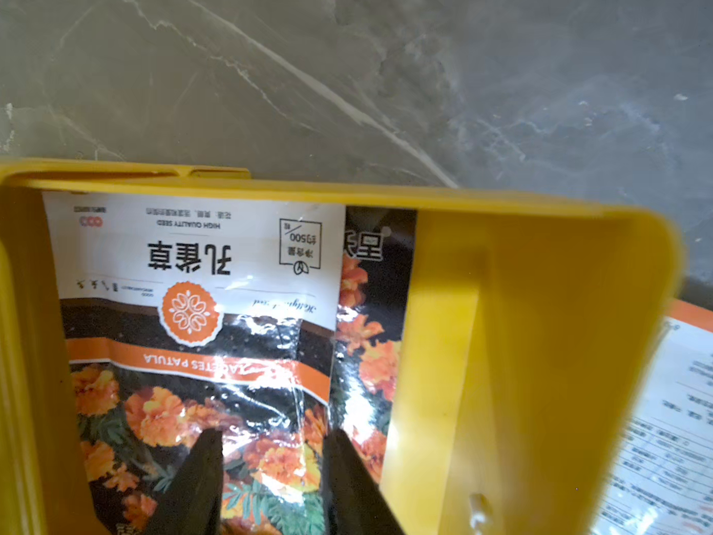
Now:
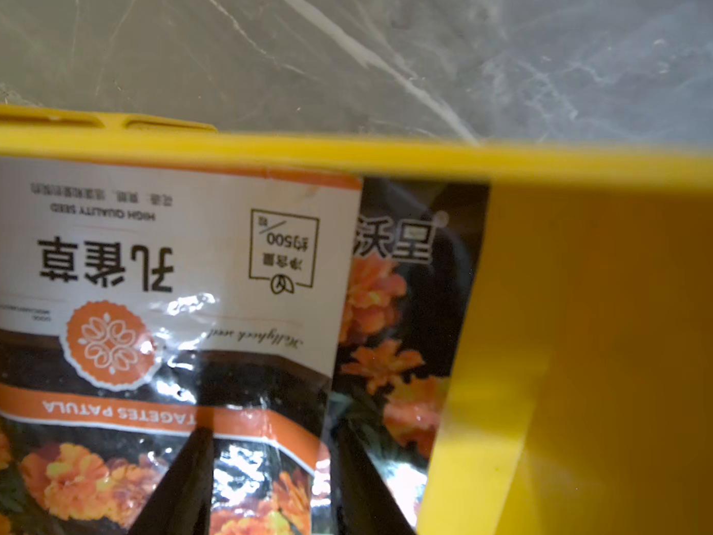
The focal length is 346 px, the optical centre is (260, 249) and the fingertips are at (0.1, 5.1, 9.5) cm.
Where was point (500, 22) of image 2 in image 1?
[459, 90]
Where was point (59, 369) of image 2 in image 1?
[156, 330]
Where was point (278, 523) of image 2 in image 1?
[305, 452]
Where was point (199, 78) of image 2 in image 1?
[237, 134]
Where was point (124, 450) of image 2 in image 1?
[195, 393]
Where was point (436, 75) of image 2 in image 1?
[414, 129]
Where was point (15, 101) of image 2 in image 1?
[103, 153]
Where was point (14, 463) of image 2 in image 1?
[120, 403]
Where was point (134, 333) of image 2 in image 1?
[205, 303]
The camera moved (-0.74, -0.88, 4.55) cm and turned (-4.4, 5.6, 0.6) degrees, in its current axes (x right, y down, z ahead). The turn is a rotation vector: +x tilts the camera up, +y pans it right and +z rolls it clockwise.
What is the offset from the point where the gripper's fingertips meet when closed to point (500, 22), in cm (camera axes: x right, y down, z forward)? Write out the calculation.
Same point in image 1: (459, 90)
Lens distortion: small
Without the rotation = (459, 90) rotated by (4.4, -5.6, -0.6) degrees = (421, 64)
Disparity in x = 421 − 500 = -79 px
Pixels from centre = 421 − 260 = 161 px
Depth = (focal length × move right − pixels from centre × move ahead) / disparity = (346 × (-0.74) − 161 × 4.55) / (-79) = (-256.04 − 732.55) / (-79) = -988.59 / (-79) = 12.5 cm
Right of the camera ≈ 8.7 cm
Down from the camera ≈ -7.7 cm
Offset = (right, down, depth) − fingertips = (8.7, -7.7, 12.5) − (0.1, 5.1, 9.5) = (8.6, -12.8, 3.0) cm
Would closing now pinch that exact spot? no
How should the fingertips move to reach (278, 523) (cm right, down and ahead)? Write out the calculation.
Same point in image 1: (305, 452)
Lens distortion: small
Without the rotation = (305, 452) rotated by (4.4, -5.6, -0.6) degrees = (272, 416)
Disparity in y = 416 − 523 = -107 px
Pixels from centre = 416 − 249 = 167 px
Depth = (focal length × move down − pixels from centre × move ahead) / disparity = (346 × (-0.88) − 167 × 4.55) / (-107) = (-304.48 − 759.85) / (-107) = -1064.33 / (-107) = 9.9 cm
Right of the camera ≈ 0.5 cm
Down from the camera ≈ 7.3 cm
Offset = (right, down, depth) − fingertips = (0.5, 7.3, 9.9) − (0.1, 5.1, 9.5) = (0.4, 2.2, 0.4) cm
Would closing now pinch that exact spot? no
